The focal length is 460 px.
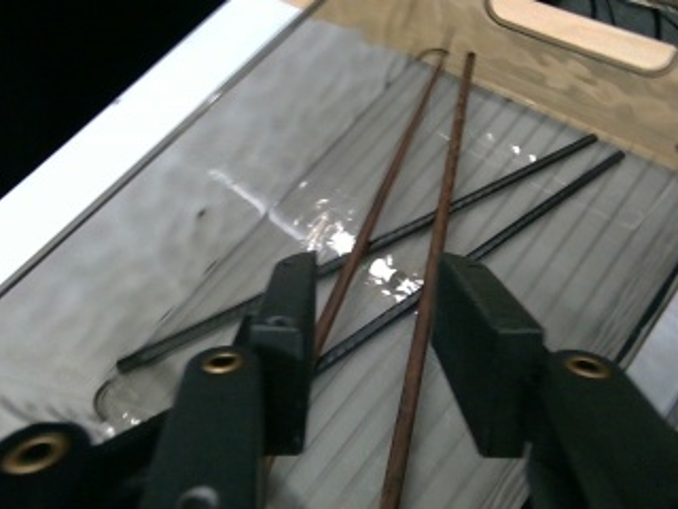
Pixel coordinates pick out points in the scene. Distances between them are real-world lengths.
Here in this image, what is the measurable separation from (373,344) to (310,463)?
2.04 inches

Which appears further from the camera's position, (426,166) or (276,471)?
(426,166)

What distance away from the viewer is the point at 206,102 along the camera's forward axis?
16.8cm

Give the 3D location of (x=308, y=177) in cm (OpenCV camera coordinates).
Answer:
(-1.6, -4.0, 23.6)

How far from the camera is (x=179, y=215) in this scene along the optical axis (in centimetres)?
18.8

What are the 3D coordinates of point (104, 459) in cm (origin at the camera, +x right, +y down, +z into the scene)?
(-3.1, 2.7, 6.1)

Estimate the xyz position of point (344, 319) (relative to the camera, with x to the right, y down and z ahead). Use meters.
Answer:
(0.002, 0.028, 0.198)

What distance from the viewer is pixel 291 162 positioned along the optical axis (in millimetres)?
225

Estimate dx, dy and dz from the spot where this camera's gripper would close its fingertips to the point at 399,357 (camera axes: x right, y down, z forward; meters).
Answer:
(0.018, 0.035, 0.074)

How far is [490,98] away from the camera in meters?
0.237

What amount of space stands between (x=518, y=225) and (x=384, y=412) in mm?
97

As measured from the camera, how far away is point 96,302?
7.02 inches

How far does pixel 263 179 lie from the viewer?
8.51 inches

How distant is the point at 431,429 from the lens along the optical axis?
0.566ft

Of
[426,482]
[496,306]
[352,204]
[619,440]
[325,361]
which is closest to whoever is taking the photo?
[619,440]

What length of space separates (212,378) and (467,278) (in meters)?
0.050

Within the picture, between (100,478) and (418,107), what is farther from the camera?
(418,107)

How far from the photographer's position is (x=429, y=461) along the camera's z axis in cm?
16.8

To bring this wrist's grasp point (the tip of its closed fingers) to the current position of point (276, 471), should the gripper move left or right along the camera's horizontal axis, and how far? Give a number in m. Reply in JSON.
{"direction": "left", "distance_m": 0.031}

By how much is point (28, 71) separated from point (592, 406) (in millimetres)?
361

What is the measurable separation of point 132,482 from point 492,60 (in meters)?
0.242

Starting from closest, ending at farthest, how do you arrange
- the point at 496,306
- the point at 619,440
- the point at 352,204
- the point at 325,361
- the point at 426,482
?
the point at 619,440 → the point at 496,306 → the point at 426,482 → the point at 325,361 → the point at 352,204

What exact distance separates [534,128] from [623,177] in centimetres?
4.6

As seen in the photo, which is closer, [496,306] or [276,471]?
[496,306]

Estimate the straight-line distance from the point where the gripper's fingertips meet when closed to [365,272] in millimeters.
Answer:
94

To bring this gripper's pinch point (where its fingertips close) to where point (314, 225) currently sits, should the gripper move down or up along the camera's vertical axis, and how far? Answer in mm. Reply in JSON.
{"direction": "up", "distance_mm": 20}

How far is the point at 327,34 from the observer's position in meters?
0.196
